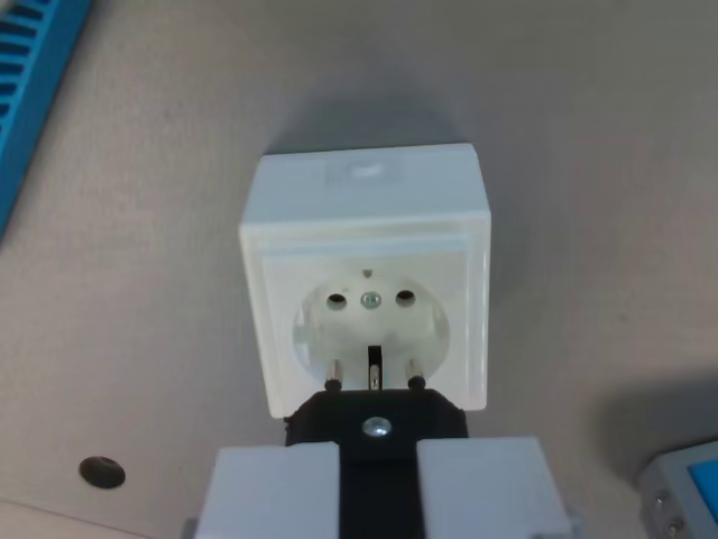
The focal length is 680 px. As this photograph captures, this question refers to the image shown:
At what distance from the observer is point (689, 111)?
19.1 cm

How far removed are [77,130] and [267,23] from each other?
0.065 meters

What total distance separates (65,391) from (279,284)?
127mm

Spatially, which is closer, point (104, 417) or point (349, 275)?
point (349, 275)

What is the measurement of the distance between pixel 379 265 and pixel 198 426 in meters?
0.128

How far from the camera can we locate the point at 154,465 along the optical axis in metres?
0.265

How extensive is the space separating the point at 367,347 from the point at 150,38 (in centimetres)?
10.4

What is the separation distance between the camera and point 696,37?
18.2 centimetres

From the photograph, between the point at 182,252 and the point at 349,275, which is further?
the point at 182,252

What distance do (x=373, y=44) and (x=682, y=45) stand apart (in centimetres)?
8.3

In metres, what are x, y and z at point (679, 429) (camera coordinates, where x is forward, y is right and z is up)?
(0.248, 0.117, -0.060)

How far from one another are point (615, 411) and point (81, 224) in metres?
0.194

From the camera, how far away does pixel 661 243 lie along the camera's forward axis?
21.1cm

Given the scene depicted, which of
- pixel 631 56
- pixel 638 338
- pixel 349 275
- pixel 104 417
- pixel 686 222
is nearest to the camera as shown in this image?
pixel 349 275

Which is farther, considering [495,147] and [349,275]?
[495,147]

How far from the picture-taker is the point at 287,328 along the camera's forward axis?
173 millimetres

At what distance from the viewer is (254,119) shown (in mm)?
196

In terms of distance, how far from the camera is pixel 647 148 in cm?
19.7

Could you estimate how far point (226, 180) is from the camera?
20.6 cm

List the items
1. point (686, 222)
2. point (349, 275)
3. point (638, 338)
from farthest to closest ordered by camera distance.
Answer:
1. point (638, 338)
2. point (686, 222)
3. point (349, 275)

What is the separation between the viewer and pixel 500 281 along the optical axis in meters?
0.220

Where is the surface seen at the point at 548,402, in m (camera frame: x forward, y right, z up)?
(0.244, 0.067, -0.049)

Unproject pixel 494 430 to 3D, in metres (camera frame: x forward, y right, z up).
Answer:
(0.251, 0.049, -0.061)
